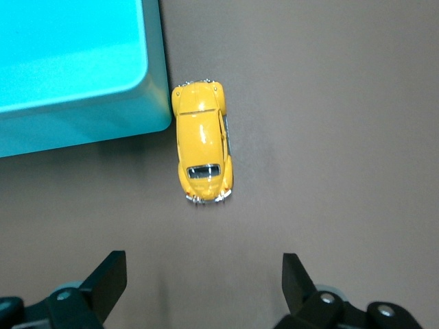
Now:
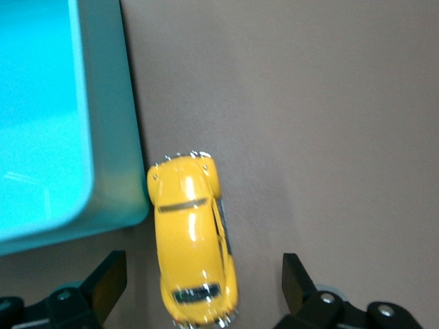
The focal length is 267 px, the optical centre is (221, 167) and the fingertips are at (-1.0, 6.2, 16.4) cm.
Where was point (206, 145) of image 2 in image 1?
[217, 77]
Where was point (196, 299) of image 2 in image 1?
[203, 177]
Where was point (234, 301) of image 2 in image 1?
[230, 183]
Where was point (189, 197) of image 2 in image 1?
[202, 108]
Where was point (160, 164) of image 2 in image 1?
[182, 86]
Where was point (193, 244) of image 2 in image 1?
[203, 136]
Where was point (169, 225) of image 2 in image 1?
[186, 124]
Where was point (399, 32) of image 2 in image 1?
out of view
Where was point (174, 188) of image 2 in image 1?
[191, 102]
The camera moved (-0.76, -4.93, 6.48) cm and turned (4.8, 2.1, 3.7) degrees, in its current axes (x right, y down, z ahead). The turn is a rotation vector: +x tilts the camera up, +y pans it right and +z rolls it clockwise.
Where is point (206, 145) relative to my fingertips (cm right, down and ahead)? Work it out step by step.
Same point in image 1: (217, 77)
Lens distortion: small
With the camera's turn undone = (217, 77) rotated by (-4.8, -2.1, -3.7) degrees = (202, 102)
Parallax in y = 102 - 145 = -43 px
Pixels from centre = 102 - 167 = -65 px
Depth = (focal length * move down - pixels from centre * move ahead) / parallax = (267 * (-4.93) - (-65) * 6.48) / (-43) = (-1316.31 - (-421.2)) / (-43) = -895.11 / (-43) = 20.8 cm
Right of the camera = (x - centre x) * depth / focal length = (206 - 221) * 20.8 / 267 = -1.2 cm
Down from the camera = (y - centre y) * depth / focal length = (145 - 167) * 20.8 / 267 = -1.7 cm
Offset = (right, down, depth) - fingertips = (-1.2, -1.7, 20.8) - (-1.0, 6.2, 16.4) = (-0.2, -7.9, 4.4) cm
Would closing now pinch that exact spot? no
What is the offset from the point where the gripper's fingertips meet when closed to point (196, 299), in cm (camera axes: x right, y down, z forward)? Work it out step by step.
Same point in image 1: (203, 177)
Lens distortion: small
With the camera's turn undone = (203, 177) rotated by (-4.8, -2.1, -3.7) degrees = (194, 201)
Parallax in y = 201 - 299 = -98 px
Pixels from centre = 201 - 167 = 34 px
Depth = (focal length * move down - pixels from centre * move ahead) / parallax = (267 * (-4.93) - 34 * 6.48) / (-98) = (-1316.31 - 220.32) / (-98) = -1536.63 / (-98) = 15.7 cm
Right of the camera = (x - centre x) * depth / focal length = (196 - 221) * 15.7 / 267 = -1.5 cm
Down from the camera = (y - centre y) * depth / focal length = (299 - 167) * 15.7 / 267 = 7.8 cm
Offset = (right, down, depth) - fingertips = (-1.5, 7.8, 15.7) - (-1.0, 6.2, 16.4) = (-0.5, 1.6, -0.7) cm
Would closing now pinch that exact spot? maybe
